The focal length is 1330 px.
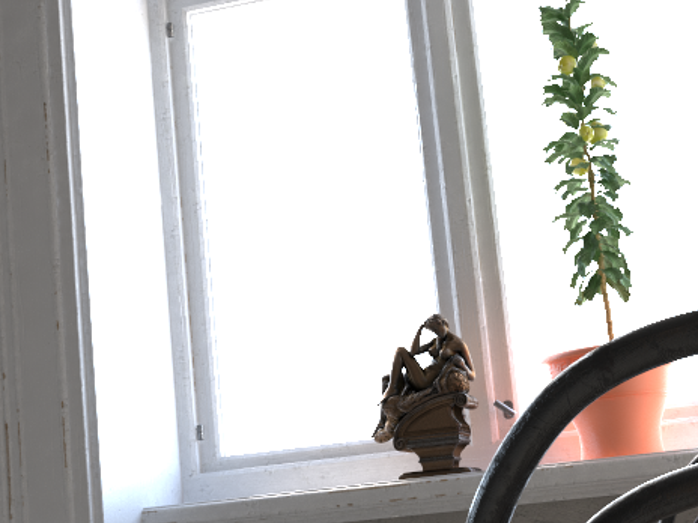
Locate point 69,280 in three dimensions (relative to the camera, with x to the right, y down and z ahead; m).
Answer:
(-0.55, 0.04, 2.63)

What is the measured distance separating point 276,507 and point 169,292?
0.62 meters

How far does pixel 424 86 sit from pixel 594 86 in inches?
16.9

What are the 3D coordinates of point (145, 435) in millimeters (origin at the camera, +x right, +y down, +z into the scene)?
(-424, 362, 2773)

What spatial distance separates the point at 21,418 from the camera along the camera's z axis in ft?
8.55

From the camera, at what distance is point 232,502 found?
2648 millimetres

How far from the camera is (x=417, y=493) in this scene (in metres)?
2.54

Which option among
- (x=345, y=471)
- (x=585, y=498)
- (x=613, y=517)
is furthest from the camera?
(x=345, y=471)

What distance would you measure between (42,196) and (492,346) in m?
0.96

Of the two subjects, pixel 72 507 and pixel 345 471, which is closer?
pixel 72 507

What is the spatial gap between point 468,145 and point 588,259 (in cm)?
44

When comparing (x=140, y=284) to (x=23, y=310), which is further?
(x=140, y=284)

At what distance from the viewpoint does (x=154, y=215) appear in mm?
2983

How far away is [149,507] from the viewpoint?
2.71 meters

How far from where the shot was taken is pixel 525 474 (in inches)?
29.6

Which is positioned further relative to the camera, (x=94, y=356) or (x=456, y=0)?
(x=456, y=0)

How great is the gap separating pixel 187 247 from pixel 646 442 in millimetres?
1141

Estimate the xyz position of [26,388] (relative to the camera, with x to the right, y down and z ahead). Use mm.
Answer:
(-630, 249, 2615)

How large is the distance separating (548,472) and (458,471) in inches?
7.4

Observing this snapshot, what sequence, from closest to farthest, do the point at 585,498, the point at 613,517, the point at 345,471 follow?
1. the point at 613,517
2. the point at 585,498
3. the point at 345,471

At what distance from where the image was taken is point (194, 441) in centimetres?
292

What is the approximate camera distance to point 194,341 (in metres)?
2.98

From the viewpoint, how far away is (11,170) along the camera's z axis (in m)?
2.71
